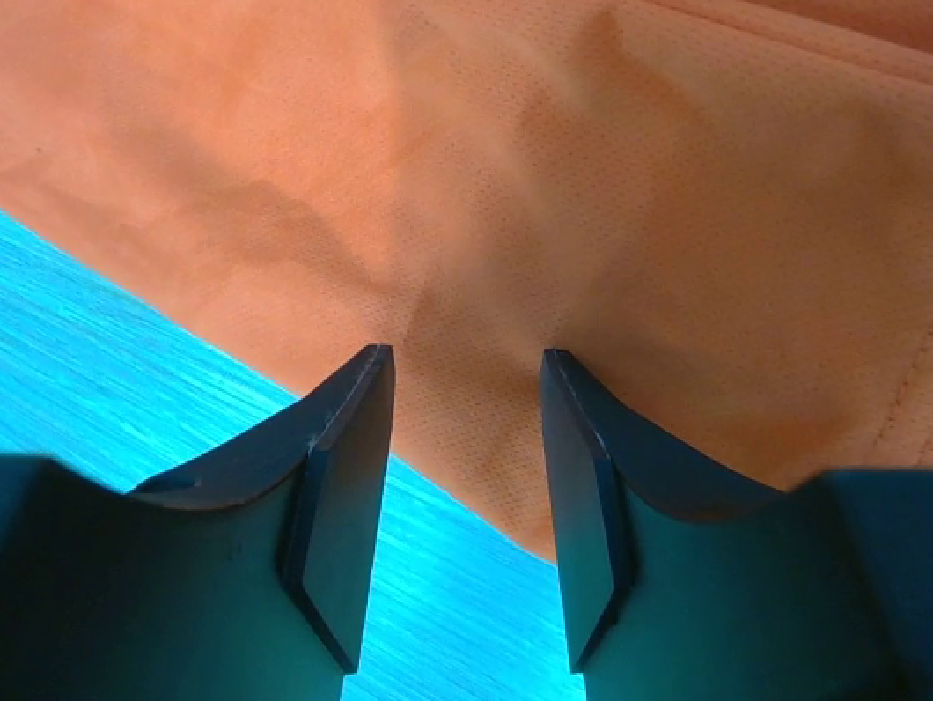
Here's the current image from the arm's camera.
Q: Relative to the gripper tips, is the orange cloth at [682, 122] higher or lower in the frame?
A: higher
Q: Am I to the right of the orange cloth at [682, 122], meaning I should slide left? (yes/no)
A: no
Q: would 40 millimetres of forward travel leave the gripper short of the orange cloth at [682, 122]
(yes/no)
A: no
